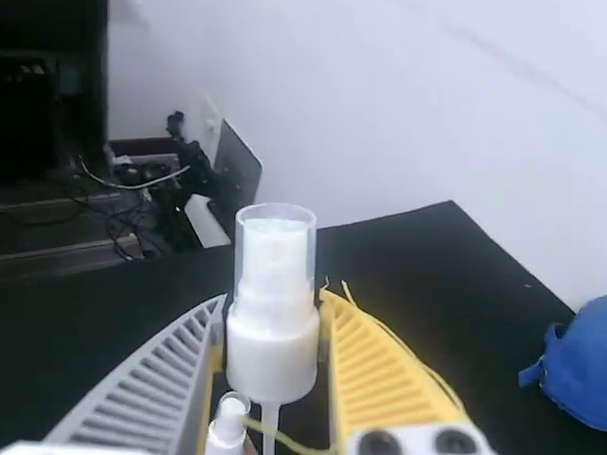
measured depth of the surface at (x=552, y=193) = 64.2 cm
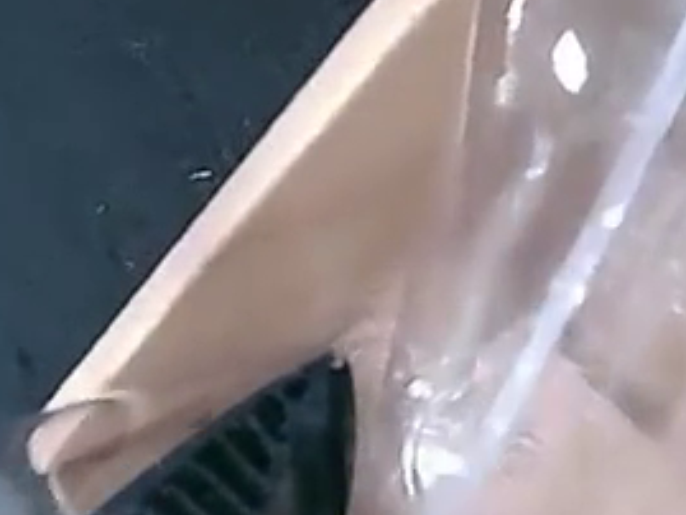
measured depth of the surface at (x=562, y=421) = 18.3 cm
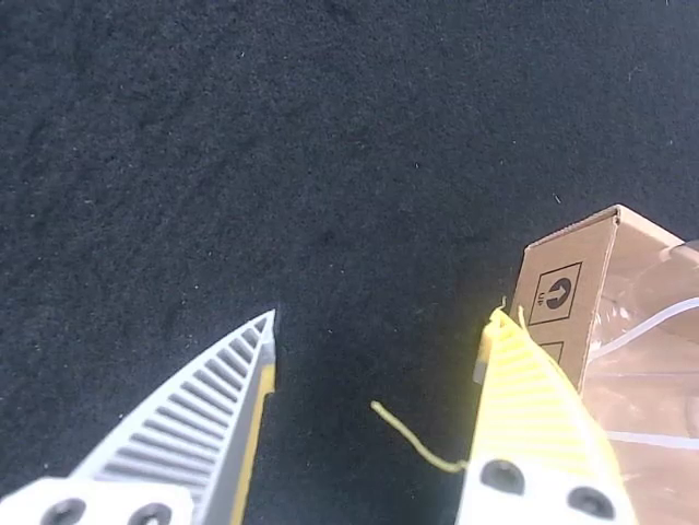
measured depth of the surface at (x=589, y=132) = 24.7 cm
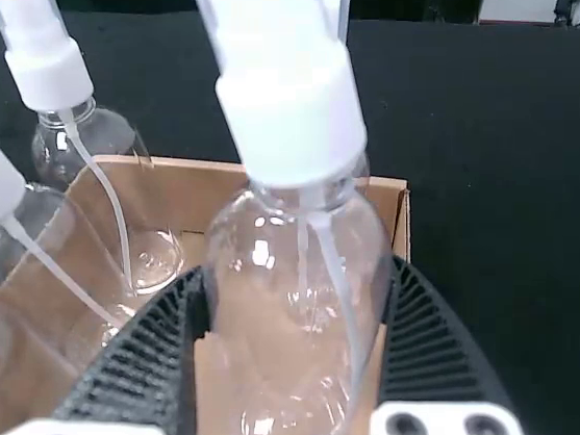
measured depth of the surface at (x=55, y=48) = 14.1 cm
